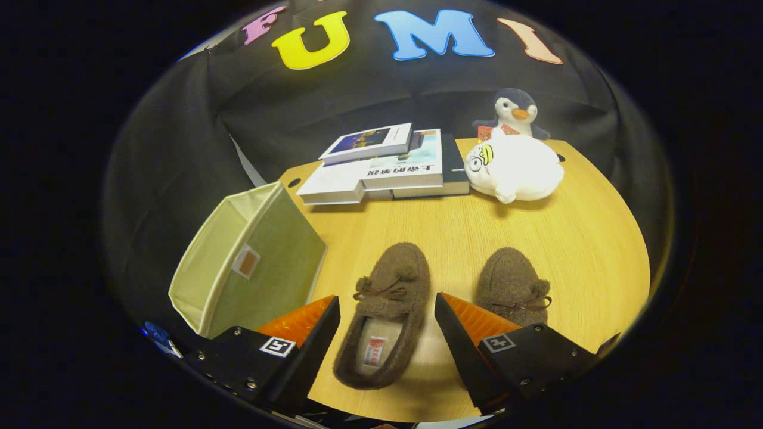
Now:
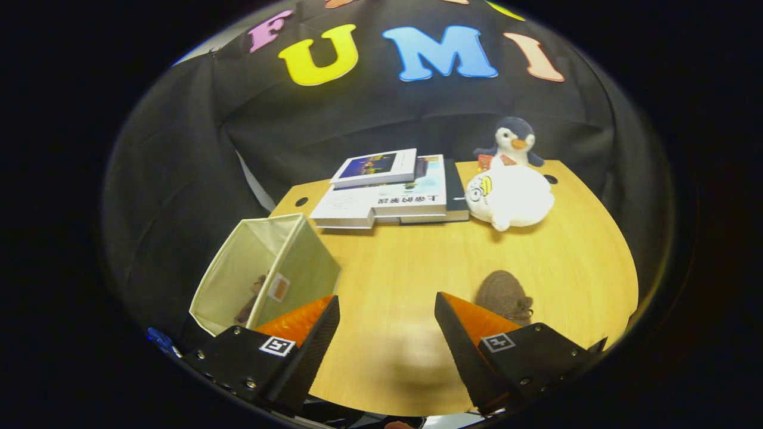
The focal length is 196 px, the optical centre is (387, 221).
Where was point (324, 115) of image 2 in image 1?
[317, 96]
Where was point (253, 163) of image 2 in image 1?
[248, 149]
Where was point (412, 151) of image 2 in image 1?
[407, 125]
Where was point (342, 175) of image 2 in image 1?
[333, 150]
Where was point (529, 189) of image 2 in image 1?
[535, 158]
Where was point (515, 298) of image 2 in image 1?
[528, 282]
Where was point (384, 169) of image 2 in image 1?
[375, 142]
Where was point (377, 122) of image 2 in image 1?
[371, 101]
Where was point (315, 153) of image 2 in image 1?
[309, 135]
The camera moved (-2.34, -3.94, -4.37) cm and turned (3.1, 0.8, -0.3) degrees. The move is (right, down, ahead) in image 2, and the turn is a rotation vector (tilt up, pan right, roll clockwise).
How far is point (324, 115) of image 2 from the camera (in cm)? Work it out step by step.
In image 1: (317, 96)
Lens distortion: too large to triangulate
Depth ≈ 63.2 cm
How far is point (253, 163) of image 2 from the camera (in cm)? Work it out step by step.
In image 1: (248, 149)
Lens distortion: too large to triangulate
Depth ≈ 82.3 cm
